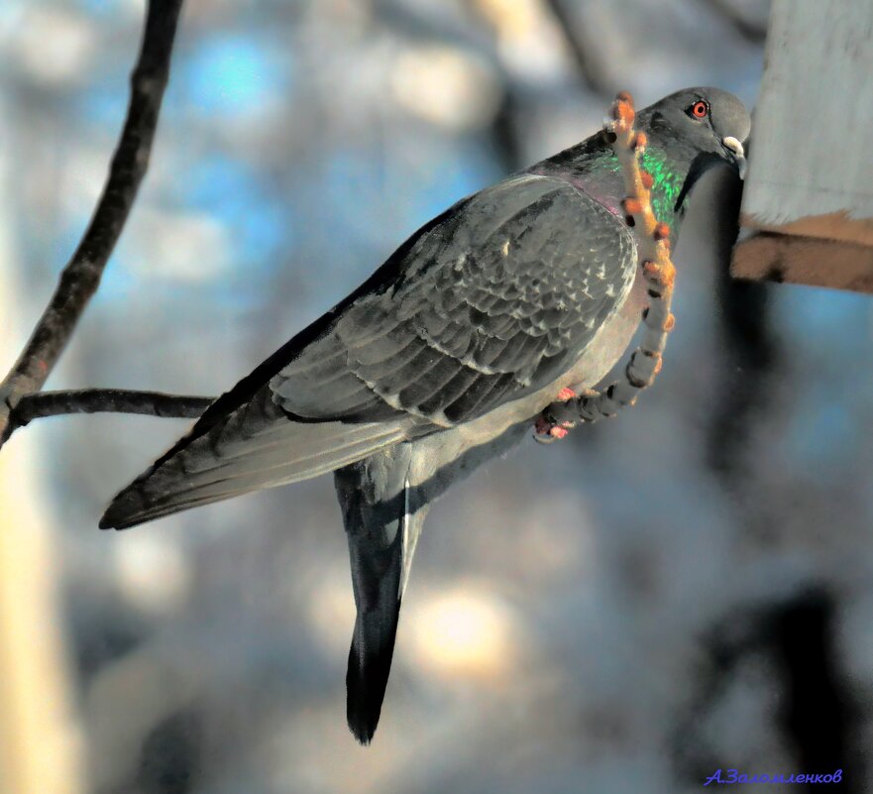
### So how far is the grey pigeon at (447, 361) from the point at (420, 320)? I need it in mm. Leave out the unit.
18

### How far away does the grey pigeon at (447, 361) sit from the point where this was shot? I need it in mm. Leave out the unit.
556

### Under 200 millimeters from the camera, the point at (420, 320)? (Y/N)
N

